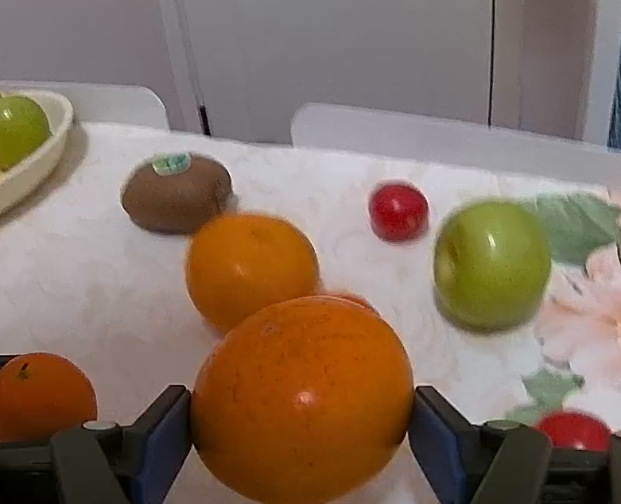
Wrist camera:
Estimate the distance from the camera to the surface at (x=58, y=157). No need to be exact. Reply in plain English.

The range from the camera to the surface at (x=58, y=157) is 37 cm.

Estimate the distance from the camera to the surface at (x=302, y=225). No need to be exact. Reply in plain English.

The range from the camera to the surface at (x=302, y=225) is 30 cm.

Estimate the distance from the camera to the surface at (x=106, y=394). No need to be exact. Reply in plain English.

The range from the camera to the surface at (x=106, y=394) is 23 cm.

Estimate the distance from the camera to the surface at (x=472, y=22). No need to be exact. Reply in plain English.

The range from the camera to the surface at (x=472, y=22) is 103 cm.

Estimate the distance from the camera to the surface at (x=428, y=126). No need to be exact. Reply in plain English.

The range from the camera to the surface at (x=428, y=126) is 31 cm.

